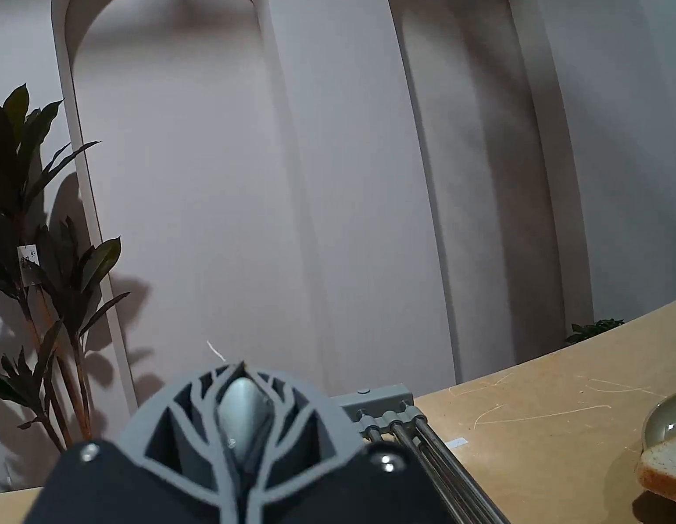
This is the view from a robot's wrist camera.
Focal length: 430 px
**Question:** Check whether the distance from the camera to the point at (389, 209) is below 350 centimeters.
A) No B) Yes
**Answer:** B) Yes

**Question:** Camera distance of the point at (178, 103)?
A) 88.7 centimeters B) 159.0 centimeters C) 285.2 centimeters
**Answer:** B) 159.0 centimeters

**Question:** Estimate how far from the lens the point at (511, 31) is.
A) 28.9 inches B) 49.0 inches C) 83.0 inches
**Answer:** C) 83.0 inches

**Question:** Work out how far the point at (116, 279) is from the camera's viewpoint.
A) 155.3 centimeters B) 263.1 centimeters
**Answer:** A) 155.3 centimeters

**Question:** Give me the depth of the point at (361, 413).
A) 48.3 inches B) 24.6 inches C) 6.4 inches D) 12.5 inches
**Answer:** D) 12.5 inches

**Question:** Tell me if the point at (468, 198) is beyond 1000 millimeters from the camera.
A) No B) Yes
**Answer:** B) Yes

